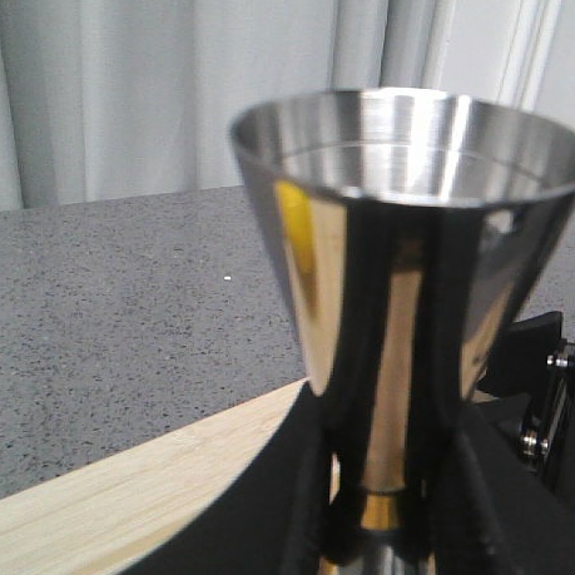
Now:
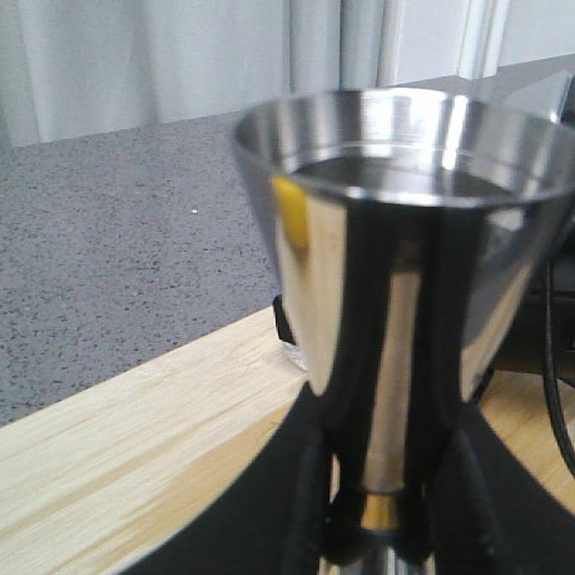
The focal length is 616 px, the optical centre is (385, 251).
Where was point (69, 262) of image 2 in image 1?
[106, 322]
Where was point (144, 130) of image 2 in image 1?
[185, 196]
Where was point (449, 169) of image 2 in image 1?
moved
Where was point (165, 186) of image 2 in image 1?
[201, 251]
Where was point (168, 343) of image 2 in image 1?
[196, 411]
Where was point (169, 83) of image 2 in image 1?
[212, 152]
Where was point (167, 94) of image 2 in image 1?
[208, 162]
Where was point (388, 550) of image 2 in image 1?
moved
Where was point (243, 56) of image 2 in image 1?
hidden
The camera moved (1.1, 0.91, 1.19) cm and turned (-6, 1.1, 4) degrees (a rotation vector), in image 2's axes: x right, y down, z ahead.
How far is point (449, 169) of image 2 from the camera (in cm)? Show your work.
In image 1: it moved, so can't triangulate
Estimated depth ≈ 10.1 cm
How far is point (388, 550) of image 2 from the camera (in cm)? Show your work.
In image 1: it moved, so can't triangulate
Estimated depth ≈ 9.9 cm
